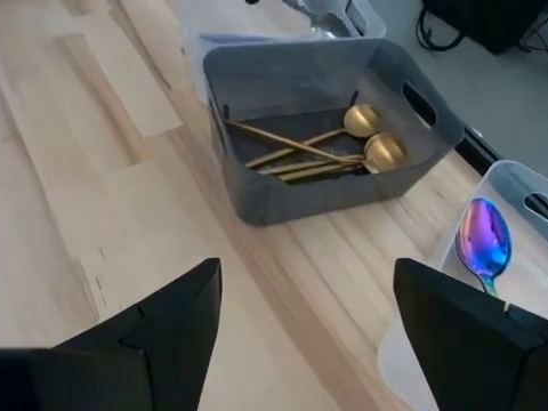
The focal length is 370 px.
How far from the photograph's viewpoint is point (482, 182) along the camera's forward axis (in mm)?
373

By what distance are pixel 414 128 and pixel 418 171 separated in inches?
2.33

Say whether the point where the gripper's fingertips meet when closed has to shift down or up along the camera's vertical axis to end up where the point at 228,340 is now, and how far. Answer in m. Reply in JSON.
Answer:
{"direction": "down", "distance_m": 0.078}

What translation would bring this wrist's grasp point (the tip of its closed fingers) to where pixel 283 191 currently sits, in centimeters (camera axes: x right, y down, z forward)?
(-0.5, -2.9, 16.5)

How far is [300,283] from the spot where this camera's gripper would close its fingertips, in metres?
0.194

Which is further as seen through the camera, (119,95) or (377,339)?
(119,95)

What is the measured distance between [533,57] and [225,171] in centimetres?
263.4

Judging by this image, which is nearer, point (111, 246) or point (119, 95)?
point (111, 246)

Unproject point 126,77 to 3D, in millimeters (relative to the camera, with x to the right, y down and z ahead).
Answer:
(-156, -136, 393)

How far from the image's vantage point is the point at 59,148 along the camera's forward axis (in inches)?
13.06

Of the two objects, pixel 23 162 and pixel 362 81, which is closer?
pixel 23 162

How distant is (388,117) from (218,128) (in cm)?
18.8

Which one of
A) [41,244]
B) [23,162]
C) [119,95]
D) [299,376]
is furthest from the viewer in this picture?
[119,95]

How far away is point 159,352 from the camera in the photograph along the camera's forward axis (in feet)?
0.203

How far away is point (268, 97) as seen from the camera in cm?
36.9

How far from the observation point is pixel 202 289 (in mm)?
83

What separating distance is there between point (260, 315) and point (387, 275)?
0.114 metres

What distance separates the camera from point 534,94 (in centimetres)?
201.5

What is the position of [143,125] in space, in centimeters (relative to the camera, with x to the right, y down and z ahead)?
(-12.7, -7.8, 36.2)

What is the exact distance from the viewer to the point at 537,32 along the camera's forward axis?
7.622 ft

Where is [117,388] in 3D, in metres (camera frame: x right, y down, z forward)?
(-0.021, 0.024, 0.049)

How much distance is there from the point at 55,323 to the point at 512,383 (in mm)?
275

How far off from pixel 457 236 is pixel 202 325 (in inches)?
11.78

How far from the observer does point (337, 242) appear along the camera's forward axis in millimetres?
324

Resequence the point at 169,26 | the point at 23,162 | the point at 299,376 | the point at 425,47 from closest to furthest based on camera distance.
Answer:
the point at 299,376
the point at 23,162
the point at 169,26
the point at 425,47

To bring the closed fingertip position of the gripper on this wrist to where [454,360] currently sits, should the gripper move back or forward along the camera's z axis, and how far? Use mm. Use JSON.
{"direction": "back", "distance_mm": 31}

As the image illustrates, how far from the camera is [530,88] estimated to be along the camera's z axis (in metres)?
2.035
